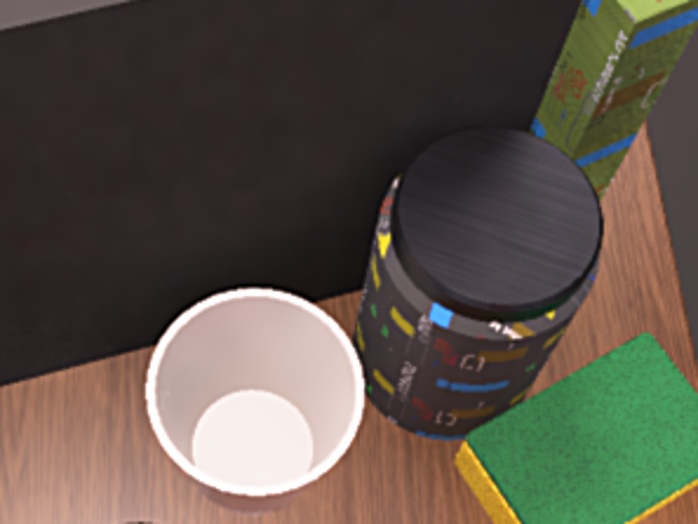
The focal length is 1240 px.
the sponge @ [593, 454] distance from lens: 21.7 inches
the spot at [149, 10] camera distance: 14.5 inches
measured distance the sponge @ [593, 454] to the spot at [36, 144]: 11.1 inches
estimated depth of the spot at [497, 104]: 19.4 inches
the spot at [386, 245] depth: 19.1 inches
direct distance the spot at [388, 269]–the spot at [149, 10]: 6.2 inches
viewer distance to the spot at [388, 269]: 19.0 inches
